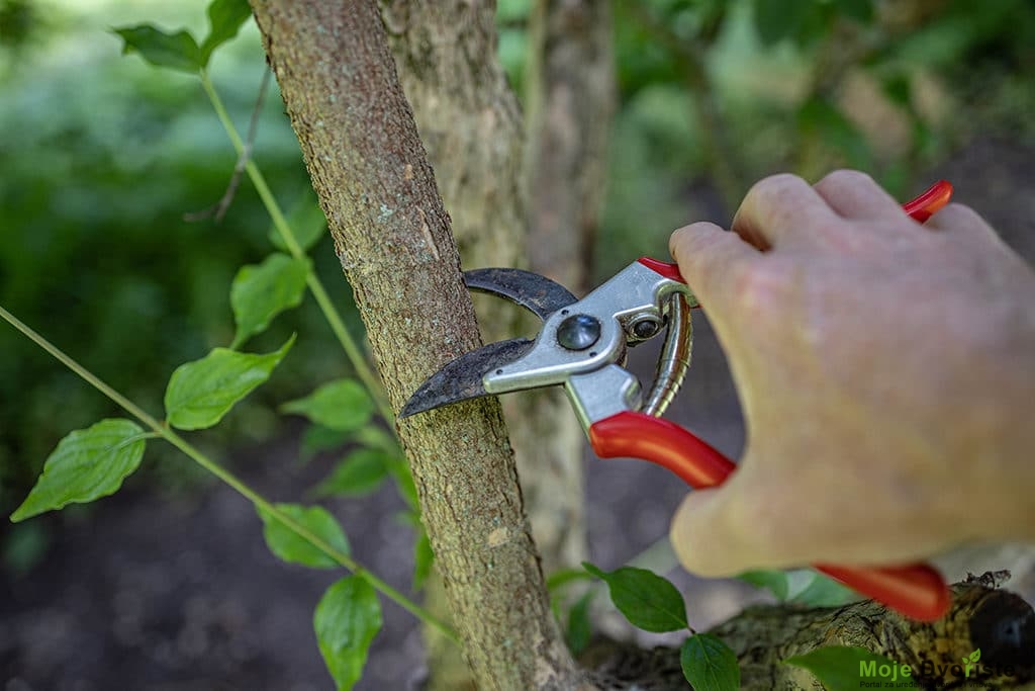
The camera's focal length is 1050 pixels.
what depth is the metal spring at column 672, row 357 at
Roughly is fine. Use a full sentence.
Relative to the camera, the metal spring at column 672, row 357 sits at a depth of 35 cm.
What distance separates the small twig at column 240, row 164 from the camera? Roughly is fine. Use a full sentence.
From where the picture was taken, the small twig at column 240, row 164 is about 41 cm away.
From the camera's point of view, how much farther is the plant stem at column 300, row 254 than the surface at column 829, row 327? Roughly is fine. Use a full sentence.
Taking the surface at column 829, row 327 as the reference, the plant stem at column 300, row 254 is farther away by 17 cm.
Nearer to camera: the surface at column 939, row 320, or the red shear handle at column 717, row 466? Use a full sentence.
In the comparison between the surface at column 939, row 320 and the red shear handle at column 717, row 466, the closer to the camera is the surface at column 939, row 320.
I want to know how far the pruning shears at column 619, row 393 is from the camera. Roughly is fine. Use a full sentence.
Relative to the camera, the pruning shears at column 619, row 393 sits at a depth of 34 cm.
Could you figure out which of the surface at column 974, row 385 and the surface at column 472, row 368 is farther away? Use a full sentence.
As for the surface at column 974, row 385 and the surface at column 472, row 368, the farther away is the surface at column 472, row 368.
What's the distance between the red shear handle at column 717, row 466 and the pruning shears at column 619, row 393? Roughly is fine. Use a full sentence.
The distance from the red shear handle at column 717, row 466 to the pruning shears at column 619, row 393 is 4 cm.
